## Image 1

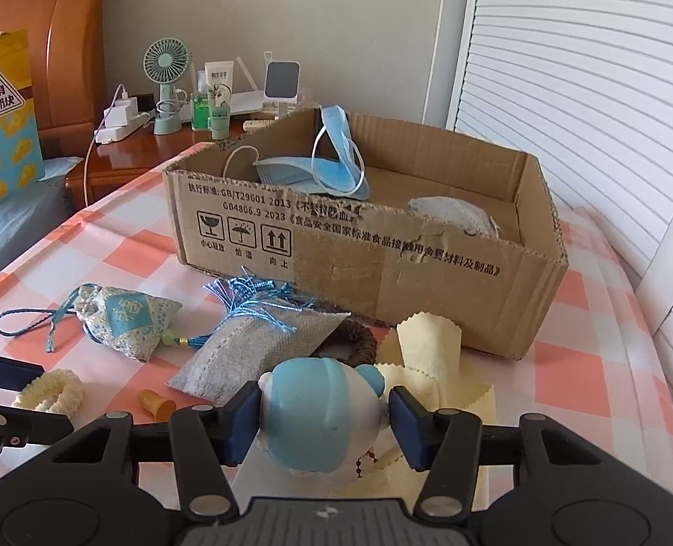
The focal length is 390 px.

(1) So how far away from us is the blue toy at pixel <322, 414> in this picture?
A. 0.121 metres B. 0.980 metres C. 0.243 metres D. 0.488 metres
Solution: A.
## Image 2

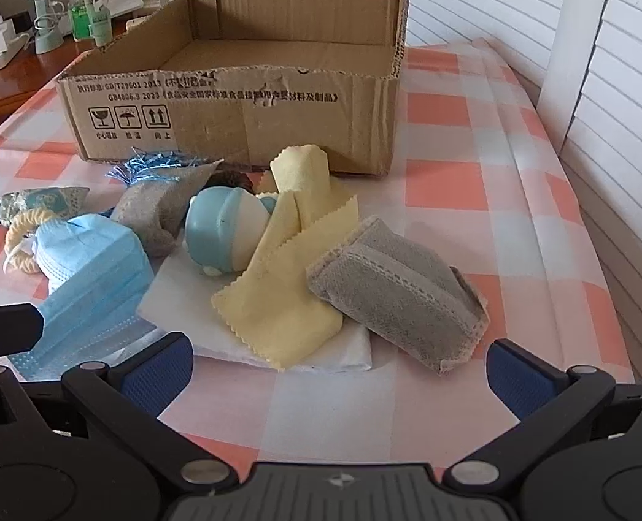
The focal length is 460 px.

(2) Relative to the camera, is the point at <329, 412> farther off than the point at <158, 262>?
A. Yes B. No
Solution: B.
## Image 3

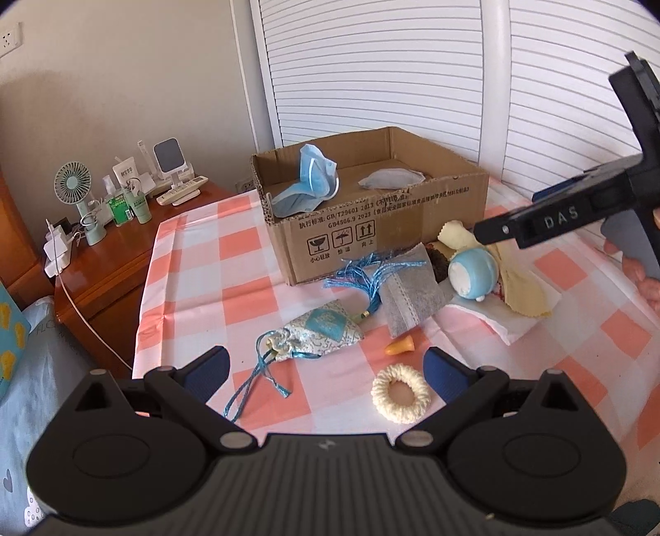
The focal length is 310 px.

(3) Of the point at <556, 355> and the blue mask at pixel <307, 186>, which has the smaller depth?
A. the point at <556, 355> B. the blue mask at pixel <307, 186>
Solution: A.
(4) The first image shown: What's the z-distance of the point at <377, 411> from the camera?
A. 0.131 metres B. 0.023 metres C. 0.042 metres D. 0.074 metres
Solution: A.
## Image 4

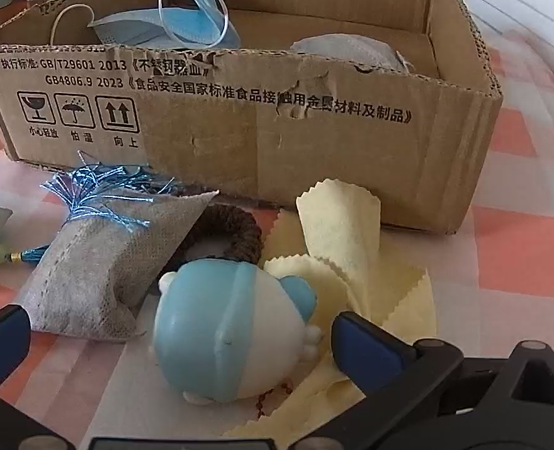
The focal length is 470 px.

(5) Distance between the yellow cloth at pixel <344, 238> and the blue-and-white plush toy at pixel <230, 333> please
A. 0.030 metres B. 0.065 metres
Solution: B.
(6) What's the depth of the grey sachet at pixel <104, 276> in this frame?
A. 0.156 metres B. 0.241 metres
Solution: A.
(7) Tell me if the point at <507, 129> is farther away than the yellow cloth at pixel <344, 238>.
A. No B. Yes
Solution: B.
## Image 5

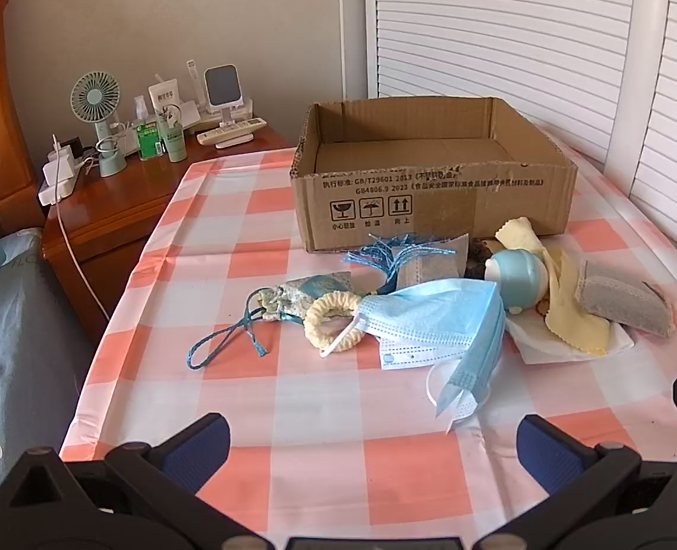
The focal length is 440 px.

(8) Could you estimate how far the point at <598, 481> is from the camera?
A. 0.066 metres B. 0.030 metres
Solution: A.
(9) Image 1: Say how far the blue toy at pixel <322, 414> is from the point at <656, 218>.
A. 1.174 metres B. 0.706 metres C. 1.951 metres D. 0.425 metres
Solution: D.
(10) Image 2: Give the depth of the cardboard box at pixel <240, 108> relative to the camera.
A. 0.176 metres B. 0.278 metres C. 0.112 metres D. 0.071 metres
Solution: B.
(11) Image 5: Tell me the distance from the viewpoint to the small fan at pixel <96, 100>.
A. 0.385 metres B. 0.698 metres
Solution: B.
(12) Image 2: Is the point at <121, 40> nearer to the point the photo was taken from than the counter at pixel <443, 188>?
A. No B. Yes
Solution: A.
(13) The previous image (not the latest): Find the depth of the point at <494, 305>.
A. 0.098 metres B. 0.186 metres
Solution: B.
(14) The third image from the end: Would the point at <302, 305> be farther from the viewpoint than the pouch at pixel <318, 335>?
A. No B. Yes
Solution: B.
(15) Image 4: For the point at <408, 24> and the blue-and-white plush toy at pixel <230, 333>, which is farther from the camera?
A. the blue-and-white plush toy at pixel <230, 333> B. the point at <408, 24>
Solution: B.
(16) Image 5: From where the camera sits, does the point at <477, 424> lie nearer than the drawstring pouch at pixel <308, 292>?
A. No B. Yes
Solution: B.
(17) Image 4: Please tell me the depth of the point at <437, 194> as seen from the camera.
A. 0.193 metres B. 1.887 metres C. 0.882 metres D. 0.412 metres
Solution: A.
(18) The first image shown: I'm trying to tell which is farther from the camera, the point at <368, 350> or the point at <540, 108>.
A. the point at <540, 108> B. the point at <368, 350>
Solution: A.
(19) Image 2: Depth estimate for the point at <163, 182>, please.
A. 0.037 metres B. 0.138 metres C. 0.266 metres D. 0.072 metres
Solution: C.
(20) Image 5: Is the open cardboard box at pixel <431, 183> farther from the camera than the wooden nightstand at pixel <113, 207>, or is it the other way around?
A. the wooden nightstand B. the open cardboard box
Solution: A.
